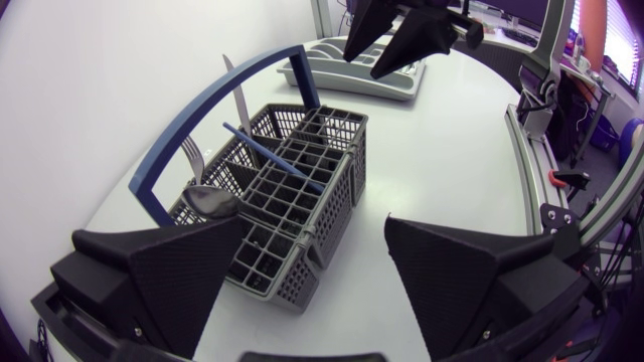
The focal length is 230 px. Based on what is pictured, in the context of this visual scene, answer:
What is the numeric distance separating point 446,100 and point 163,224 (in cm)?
55.7

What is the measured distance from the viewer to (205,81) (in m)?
0.710

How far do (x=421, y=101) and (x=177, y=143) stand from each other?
489 mm

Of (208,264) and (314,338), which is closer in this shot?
(208,264)

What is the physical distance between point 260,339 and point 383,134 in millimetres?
380

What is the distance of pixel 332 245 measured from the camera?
250 mm

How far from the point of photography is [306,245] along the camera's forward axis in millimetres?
163

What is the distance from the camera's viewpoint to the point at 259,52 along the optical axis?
0.909 meters

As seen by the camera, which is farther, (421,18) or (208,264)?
(421,18)

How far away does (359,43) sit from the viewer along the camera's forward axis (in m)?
0.215

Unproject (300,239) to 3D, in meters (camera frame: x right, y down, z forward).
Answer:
(-0.009, 0.056, 0.162)

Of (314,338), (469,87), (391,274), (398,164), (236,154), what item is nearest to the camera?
(314,338)

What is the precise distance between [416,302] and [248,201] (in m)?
0.159

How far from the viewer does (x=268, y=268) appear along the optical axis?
6.24 inches

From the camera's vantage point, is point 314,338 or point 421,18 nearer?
point 421,18

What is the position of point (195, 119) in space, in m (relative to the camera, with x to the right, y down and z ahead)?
(-0.075, -0.029, 0.132)

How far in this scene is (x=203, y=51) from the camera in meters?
0.663

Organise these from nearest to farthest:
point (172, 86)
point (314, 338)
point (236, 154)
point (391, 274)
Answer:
1. point (314, 338)
2. point (391, 274)
3. point (236, 154)
4. point (172, 86)

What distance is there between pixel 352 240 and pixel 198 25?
2.599 ft

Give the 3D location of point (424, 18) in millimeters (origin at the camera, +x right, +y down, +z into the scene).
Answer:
(93, -122, 146)

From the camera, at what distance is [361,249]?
0.266 meters

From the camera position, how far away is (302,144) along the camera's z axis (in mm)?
238

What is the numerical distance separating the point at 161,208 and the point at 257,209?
0.085m
